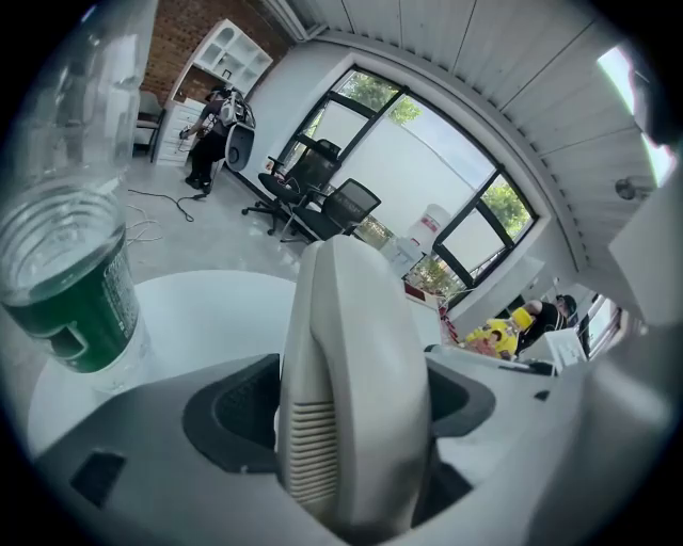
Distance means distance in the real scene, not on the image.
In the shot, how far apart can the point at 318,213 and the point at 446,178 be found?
1.74 metres

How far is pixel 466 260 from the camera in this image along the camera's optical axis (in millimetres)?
1935

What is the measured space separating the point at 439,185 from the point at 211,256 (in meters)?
2.56

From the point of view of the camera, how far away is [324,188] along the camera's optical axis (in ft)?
7.08

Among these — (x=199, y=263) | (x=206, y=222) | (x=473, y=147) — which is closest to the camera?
(x=199, y=263)

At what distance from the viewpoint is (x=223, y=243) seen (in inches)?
43.02

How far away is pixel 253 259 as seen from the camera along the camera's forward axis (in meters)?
1.20

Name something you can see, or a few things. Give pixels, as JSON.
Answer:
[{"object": "handset", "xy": [347, 383]}]

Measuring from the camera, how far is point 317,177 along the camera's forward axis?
1.71 m

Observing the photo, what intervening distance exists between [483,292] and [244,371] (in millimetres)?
2424

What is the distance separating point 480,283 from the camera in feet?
5.96

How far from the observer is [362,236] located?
2.26 meters

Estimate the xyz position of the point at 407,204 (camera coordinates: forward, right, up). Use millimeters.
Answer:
(1969, 851, 910)

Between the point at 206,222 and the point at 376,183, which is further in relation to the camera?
the point at 376,183

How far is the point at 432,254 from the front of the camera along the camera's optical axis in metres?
2.03

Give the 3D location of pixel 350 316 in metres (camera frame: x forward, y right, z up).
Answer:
(0.084, 0.004, -0.024)

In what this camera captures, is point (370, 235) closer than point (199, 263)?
No

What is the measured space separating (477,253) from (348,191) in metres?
1.94
